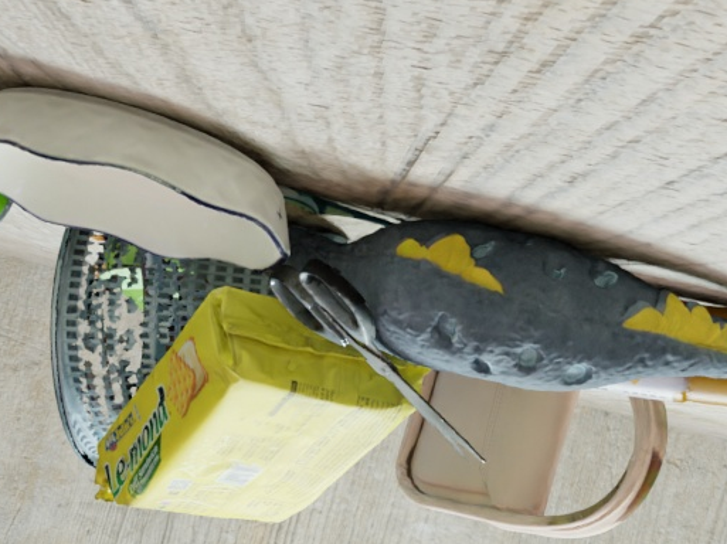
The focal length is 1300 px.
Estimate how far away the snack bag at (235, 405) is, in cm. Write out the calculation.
Edges: (267, 295), (112, 503)
Real size ≈ 17.8 cm
Apparent size = √((267 - 112)² + (503 - 295)²) = 259 px
Distance from the camera = focal length · real size / apparent size = 1300 · 17.8 / 259 = 89.3 cm
